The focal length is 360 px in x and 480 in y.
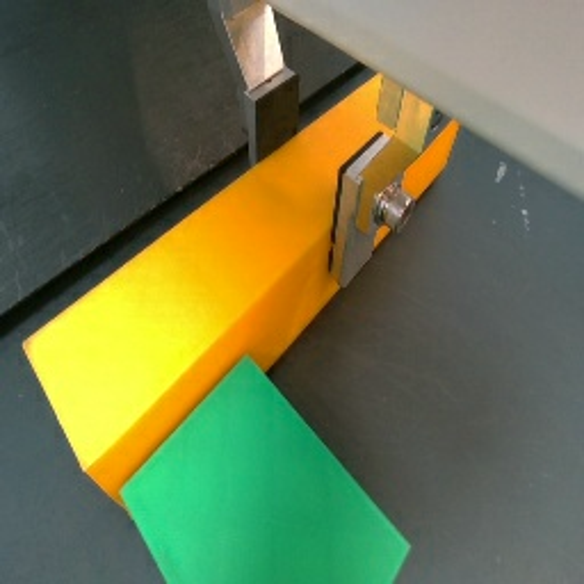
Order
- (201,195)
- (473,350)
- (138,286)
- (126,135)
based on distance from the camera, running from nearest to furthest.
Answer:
(138,286)
(473,350)
(126,135)
(201,195)

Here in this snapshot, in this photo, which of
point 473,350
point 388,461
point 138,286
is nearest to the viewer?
point 138,286

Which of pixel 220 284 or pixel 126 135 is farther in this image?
pixel 126 135

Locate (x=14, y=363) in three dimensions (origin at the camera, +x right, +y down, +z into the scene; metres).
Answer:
(-0.111, 0.021, 0.146)

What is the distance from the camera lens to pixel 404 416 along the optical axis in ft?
0.443

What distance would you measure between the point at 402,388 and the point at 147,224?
0.137m

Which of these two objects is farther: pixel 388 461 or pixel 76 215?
pixel 76 215

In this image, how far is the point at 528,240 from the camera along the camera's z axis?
0.599 ft

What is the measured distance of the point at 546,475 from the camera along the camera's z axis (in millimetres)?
124

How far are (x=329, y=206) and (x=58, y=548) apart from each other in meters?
0.123

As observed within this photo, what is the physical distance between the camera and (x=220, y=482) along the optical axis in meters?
0.091

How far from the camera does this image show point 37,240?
0.154 meters

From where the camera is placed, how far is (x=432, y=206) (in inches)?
7.68

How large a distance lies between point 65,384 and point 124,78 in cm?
13.3

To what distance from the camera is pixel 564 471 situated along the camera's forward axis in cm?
12.5

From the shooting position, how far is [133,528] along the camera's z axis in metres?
0.116

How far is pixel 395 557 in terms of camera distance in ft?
0.270

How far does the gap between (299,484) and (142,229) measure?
5.27 inches

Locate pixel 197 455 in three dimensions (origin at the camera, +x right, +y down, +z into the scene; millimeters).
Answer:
(-23, 32, 94)

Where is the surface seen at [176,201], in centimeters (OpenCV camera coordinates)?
(-5.9, -3.8, 19.4)

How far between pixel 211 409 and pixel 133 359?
0.023m

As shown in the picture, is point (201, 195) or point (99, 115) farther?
point (201, 195)

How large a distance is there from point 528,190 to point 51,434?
251 mm
